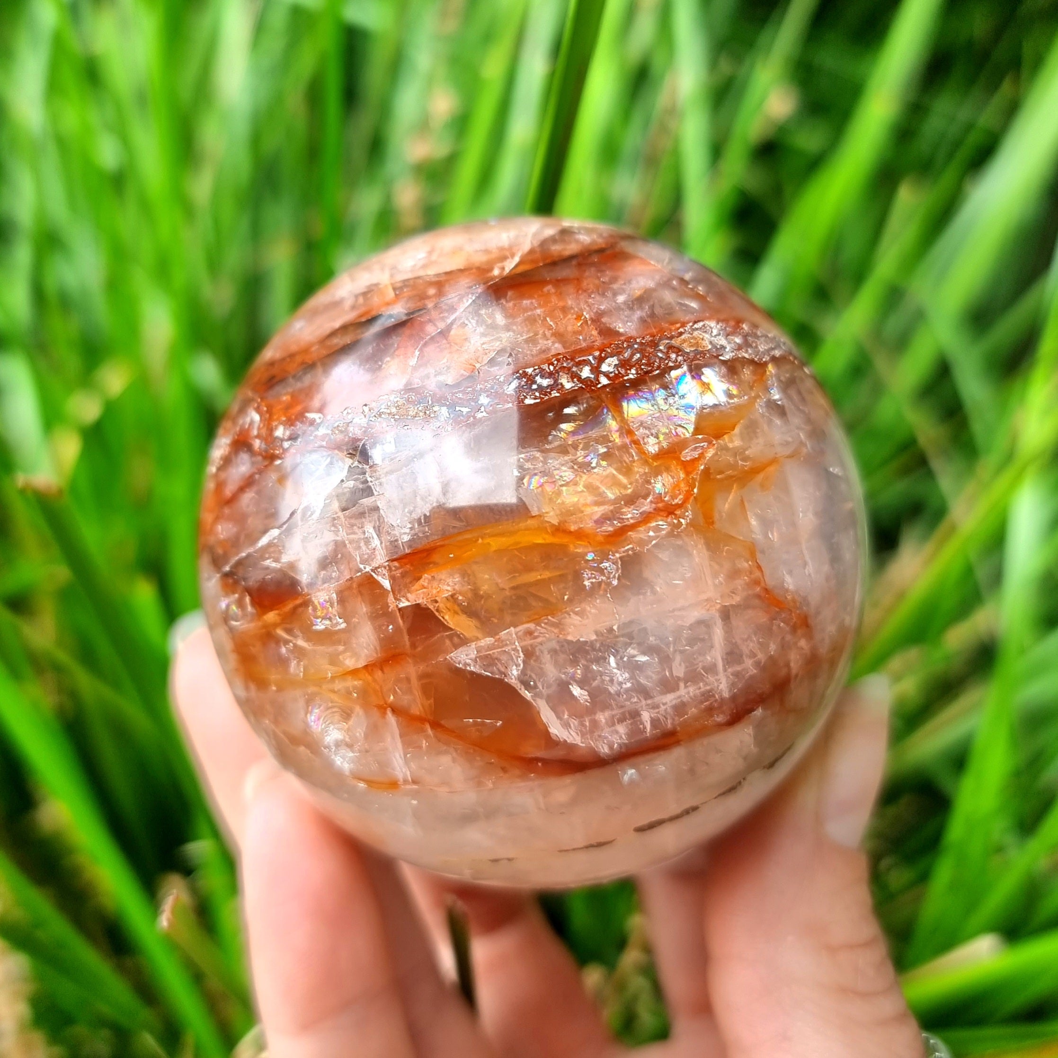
From this photo, how wide is the crystal sphere at x=534, y=551?

6.2 centimetres.

What's the depth of the crystal sphere at x=534, y=551 in this frame?

12.2 centimetres.

